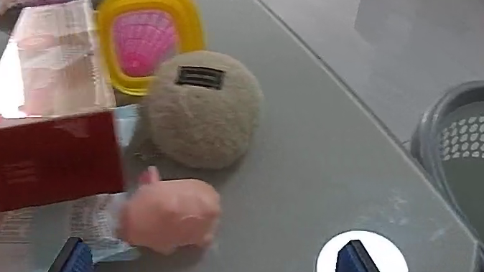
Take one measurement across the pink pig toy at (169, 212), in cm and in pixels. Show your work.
Real span ≈ 3.5 cm
Edges: (158, 253), (179, 180)
Span in pixels = √((179 − 158)² + (253 − 180)²) = 76 px
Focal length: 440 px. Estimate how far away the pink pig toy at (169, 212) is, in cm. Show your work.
Distance from the camera = focal length × real span / span in pixels = 440 × 3.5 / 76 = 20.3 cm
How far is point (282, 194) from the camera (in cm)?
24.1
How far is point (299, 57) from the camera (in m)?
0.34
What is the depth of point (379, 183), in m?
0.25
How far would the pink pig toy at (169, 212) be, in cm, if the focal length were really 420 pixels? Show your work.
Distance from the camera = focal length × real span / span in pixels = 420 × 3.5 / 76 = 19.3 cm
